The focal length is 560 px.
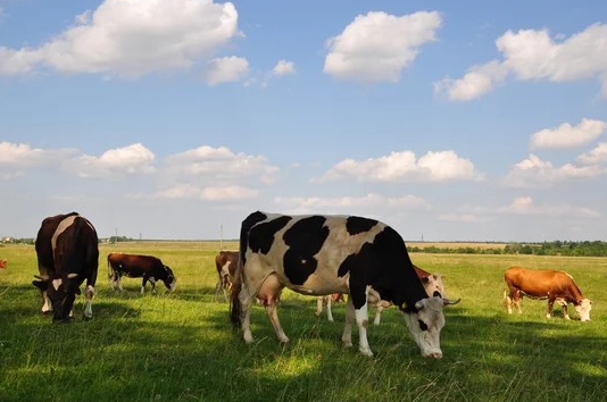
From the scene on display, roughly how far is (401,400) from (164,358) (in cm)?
347

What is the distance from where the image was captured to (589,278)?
139 ft

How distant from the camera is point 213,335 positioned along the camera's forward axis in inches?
400

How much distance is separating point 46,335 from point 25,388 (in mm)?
2895

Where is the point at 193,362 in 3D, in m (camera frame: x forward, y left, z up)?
(7.78, 1.54, -2.27)

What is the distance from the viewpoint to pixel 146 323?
36.4 ft

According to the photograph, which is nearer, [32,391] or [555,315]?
[32,391]

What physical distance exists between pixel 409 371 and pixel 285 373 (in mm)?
1949

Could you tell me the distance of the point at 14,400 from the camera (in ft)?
19.6

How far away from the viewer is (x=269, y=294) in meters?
10.5

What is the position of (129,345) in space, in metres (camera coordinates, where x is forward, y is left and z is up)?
(8.79, 2.77, -2.30)

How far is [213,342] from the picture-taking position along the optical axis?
9.56 meters

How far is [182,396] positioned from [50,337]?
11.6ft

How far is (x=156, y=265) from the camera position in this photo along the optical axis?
1042 inches

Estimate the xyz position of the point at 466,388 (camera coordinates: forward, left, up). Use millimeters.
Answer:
(7581, -2200, -2540)

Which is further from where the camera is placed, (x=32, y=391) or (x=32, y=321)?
(x=32, y=321)

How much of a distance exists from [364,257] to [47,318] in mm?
6563

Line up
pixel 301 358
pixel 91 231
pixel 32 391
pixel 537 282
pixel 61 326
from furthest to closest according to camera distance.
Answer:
1. pixel 537 282
2. pixel 91 231
3. pixel 61 326
4. pixel 301 358
5. pixel 32 391

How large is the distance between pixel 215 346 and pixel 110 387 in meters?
2.68

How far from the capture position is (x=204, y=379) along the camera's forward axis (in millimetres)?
7133

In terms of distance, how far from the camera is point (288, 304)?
19.4 m

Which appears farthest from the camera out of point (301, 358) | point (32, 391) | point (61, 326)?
point (61, 326)

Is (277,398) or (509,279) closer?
(277,398)
